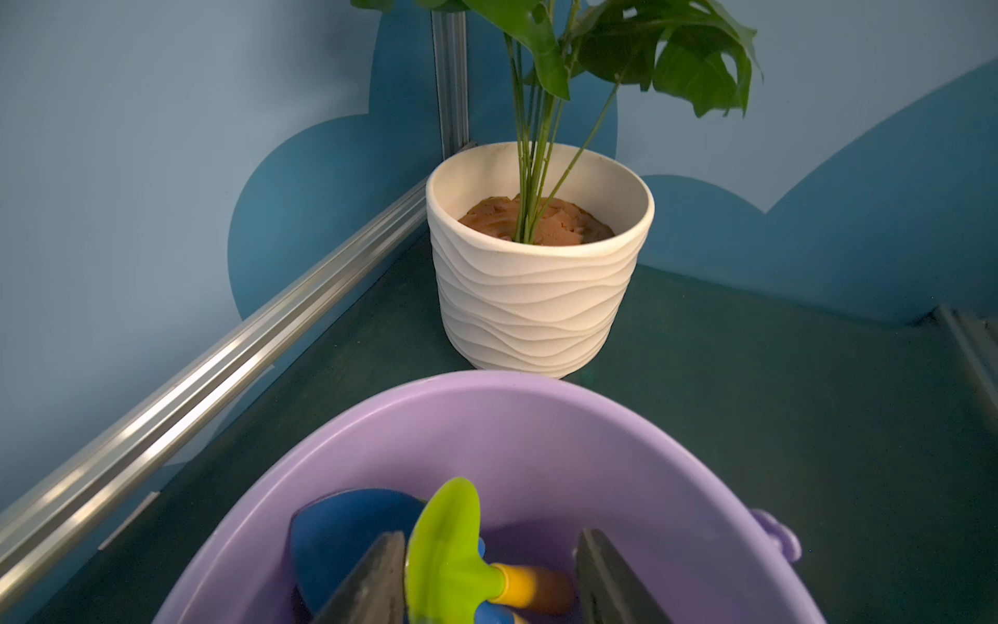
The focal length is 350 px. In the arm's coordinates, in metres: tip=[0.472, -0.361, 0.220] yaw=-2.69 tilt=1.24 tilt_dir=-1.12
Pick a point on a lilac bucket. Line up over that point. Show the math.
Lilac bucket: at (539, 411)
Going straight down, the gripper lands: below the image
Error right in the image ≈ 0.021 m
Error up in the image ≈ 0.058 m
Image right, in the arm's axes = (cos(yaw), sin(yaw)) = (cos(-2.69), sin(-2.69)) = (-0.900, -0.436)
Image up, in the arm's axes = (-sin(yaw), cos(yaw)) = (0.436, -0.900)
Move = error right * image right + error up * image up = 0.021 * (-0.900, -0.436) + 0.058 * (0.436, -0.900) = (0.006, -0.061) m
New position = tip + move = (0.472, -0.361) + (0.006, -0.061) = (0.478, -0.422) m
Distance to move = sqrt(0.006^2 + (-0.061)^2) = 0.061 m
Lined up before moving (within 0.02 m)? 0.061 >= 0.02, so no
